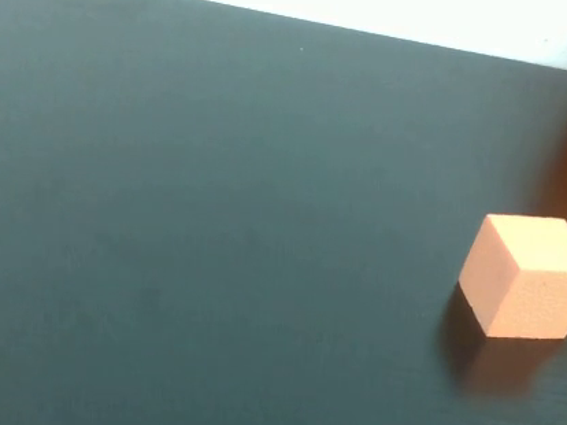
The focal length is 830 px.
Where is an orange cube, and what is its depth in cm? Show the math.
Position in the image: (526, 269)
Edge pixels: (527, 338), (532, 217)
Apparent span = sqrt((532 - 527)^2 + (338 - 217)^2) = 121 px
Actual span: about 5.1 cm
Depth = focal length * actual span / apparent span = 830 * 5.1 / 121 = 35.0 cm
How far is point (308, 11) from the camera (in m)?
0.57
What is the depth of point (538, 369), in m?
0.34
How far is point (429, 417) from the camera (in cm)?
30.2
